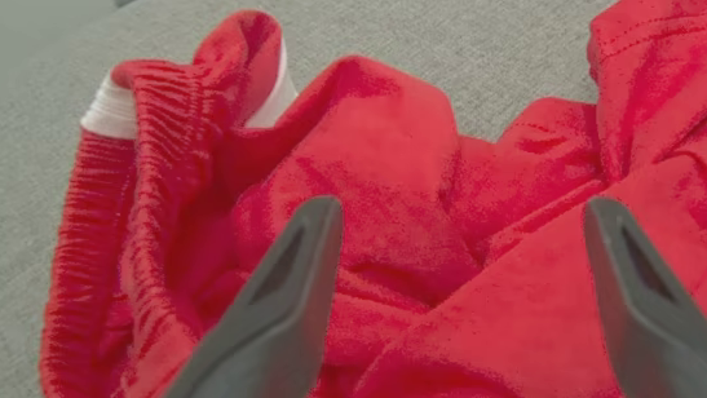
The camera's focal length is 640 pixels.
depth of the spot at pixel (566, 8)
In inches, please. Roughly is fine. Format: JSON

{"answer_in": 10}

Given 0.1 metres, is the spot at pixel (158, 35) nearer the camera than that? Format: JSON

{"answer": false}

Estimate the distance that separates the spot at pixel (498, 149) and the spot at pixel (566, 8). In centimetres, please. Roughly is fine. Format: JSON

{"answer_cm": 12}

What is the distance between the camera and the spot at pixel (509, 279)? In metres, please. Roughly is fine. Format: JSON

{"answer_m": 0.14}

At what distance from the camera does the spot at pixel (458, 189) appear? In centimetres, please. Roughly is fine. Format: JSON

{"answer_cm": 16}

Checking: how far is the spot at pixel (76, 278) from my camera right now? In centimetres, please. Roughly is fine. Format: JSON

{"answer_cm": 18}

